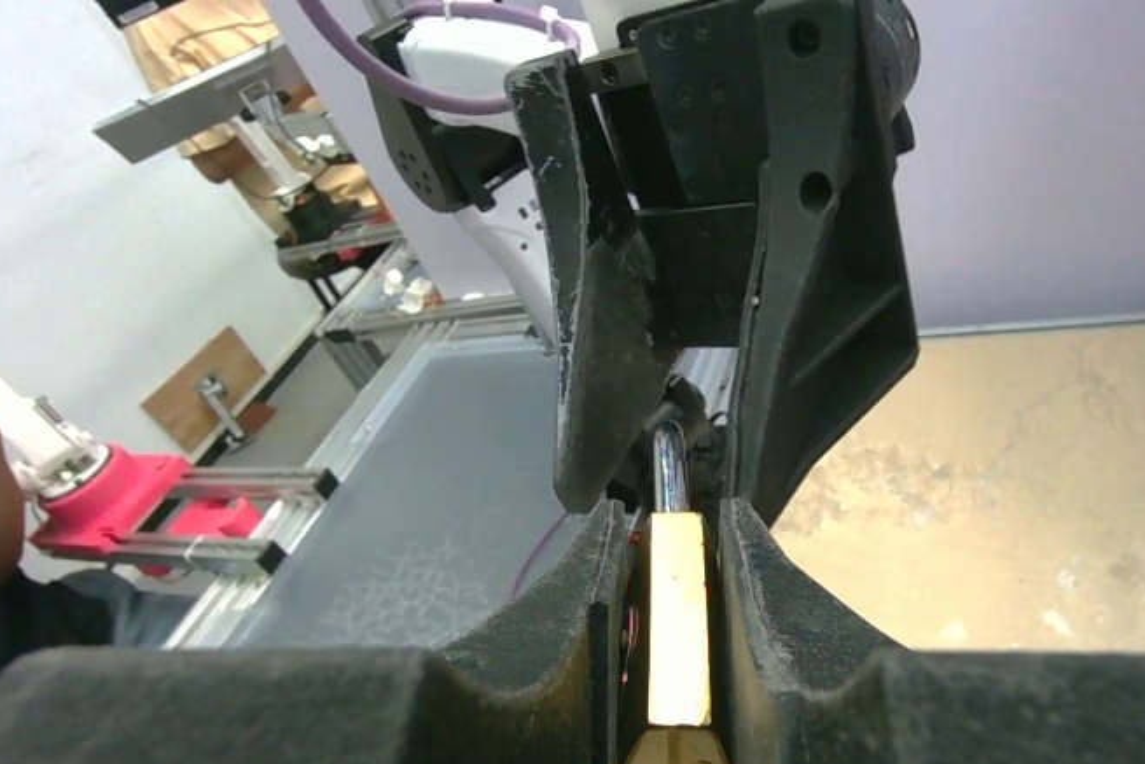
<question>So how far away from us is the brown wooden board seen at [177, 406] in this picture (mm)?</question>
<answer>Depth: 2609 millimetres.</answer>
